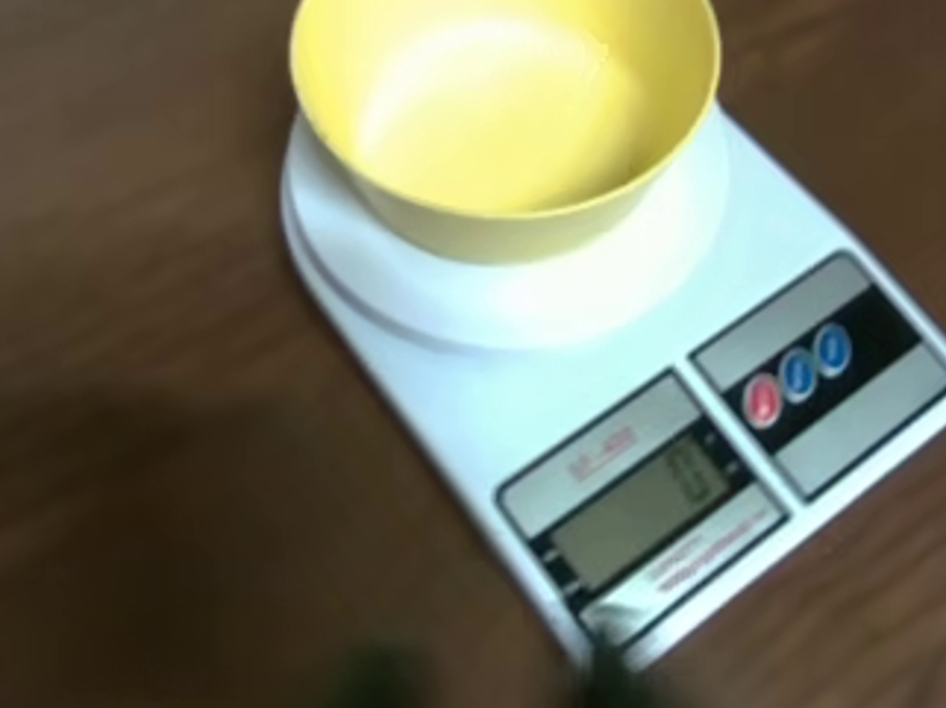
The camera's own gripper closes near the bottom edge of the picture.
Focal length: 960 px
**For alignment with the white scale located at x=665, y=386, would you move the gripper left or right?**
Should be right.

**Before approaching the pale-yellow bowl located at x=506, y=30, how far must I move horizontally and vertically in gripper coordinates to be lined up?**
It's 0.4 cm right and 2.6 cm up in the gripper's frame.

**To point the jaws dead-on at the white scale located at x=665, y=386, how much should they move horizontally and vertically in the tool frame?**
In the end effector's frame, pointing the fingers straight at the white scale located at x=665, y=386 calls for a shift of 5.1 cm right and 6.5 cm down.

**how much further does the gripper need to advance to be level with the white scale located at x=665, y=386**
Looks like 17.7 cm.

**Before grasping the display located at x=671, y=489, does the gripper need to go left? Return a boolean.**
False

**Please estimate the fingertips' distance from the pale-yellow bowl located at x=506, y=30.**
25.0 cm, roughly.

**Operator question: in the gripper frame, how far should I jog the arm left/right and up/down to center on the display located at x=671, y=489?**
To center the display located at x=671, y=489 on the tool axis, the gripper moves 5.1 cm right and 8.5 cm down.

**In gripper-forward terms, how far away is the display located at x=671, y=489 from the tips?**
15.4 cm more.

